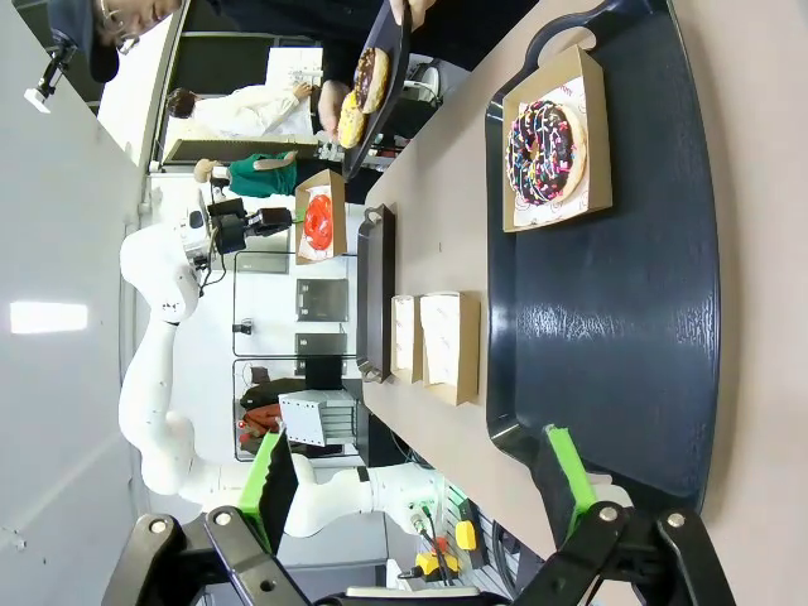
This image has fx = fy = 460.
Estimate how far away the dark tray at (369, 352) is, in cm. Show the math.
Physical size ≈ 41.2 cm
Edges: (374, 380), (376, 209)
Apparent size = √((376 - 374)² + (380 - 209)²) = 171 px
Depth = focal length × physical size / apparent size = 460 × 41.2 / 171 = 110.8 cm
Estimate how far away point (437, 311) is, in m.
0.648
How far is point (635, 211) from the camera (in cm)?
30.4
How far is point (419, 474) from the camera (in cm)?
108.7
